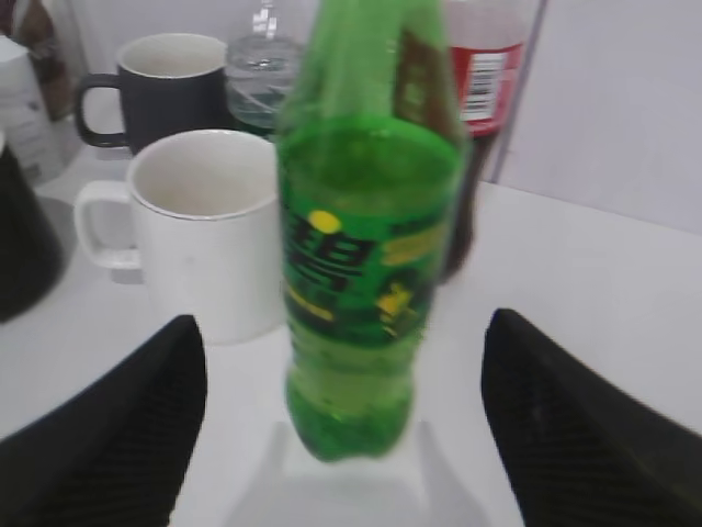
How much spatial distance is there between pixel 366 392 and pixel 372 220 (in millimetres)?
85

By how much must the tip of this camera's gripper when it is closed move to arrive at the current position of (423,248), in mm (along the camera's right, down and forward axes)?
(22, -24, 41)

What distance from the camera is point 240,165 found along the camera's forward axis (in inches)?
12.02

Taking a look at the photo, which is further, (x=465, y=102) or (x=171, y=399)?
(x=465, y=102)

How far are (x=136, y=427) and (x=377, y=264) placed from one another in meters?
0.088

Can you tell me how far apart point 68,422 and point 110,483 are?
11mm

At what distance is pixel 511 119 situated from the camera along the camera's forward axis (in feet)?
1.269

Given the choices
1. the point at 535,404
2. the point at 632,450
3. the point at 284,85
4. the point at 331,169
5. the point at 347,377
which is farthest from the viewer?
the point at 284,85

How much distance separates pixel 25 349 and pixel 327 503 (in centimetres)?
17.1

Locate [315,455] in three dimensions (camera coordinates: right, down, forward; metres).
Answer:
(-0.017, 0.093, 0.239)

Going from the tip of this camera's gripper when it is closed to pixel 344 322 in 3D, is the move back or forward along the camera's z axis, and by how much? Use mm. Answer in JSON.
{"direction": "forward", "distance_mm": 55}

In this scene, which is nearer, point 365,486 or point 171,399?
point 171,399

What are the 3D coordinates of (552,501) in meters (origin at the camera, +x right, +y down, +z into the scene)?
(0.033, 0.042, 0.090)

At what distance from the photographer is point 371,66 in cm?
13.8

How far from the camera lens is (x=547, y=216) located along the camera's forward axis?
385 mm

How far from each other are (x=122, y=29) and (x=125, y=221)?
0.225 m

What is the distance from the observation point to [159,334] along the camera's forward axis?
10.7cm

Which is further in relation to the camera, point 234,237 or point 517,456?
point 234,237

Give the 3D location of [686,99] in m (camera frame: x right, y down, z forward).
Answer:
(0.207, -0.090, 0.338)

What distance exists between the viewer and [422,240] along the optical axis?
0.159 metres

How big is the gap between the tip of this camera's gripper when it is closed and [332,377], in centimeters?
8.3

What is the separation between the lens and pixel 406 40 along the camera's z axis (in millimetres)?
137

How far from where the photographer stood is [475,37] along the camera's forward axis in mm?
243

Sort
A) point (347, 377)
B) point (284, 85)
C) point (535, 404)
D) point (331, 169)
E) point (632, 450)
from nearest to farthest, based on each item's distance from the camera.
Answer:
point (632, 450) → point (535, 404) → point (331, 169) → point (347, 377) → point (284, 85)

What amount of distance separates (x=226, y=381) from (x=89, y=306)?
93mm

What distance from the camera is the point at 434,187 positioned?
15.1cm

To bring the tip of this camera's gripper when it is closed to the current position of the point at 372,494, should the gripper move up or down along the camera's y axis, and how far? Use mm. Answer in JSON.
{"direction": "down", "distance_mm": 82}
